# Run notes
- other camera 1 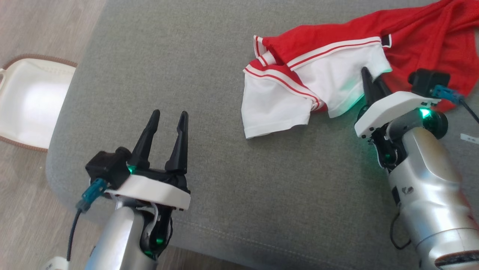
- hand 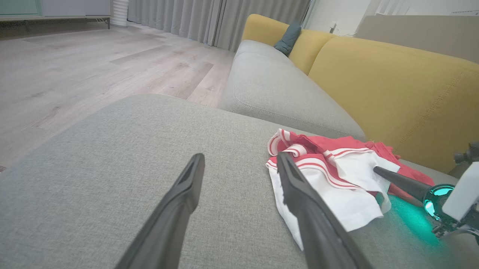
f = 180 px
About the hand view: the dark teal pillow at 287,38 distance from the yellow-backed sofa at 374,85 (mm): 1716
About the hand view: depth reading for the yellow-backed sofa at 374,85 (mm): 778
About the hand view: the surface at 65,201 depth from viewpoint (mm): 175
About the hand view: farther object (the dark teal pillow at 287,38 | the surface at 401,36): dark teal pillow at 287,38
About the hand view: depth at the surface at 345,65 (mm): 1034
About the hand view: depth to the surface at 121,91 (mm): 1114
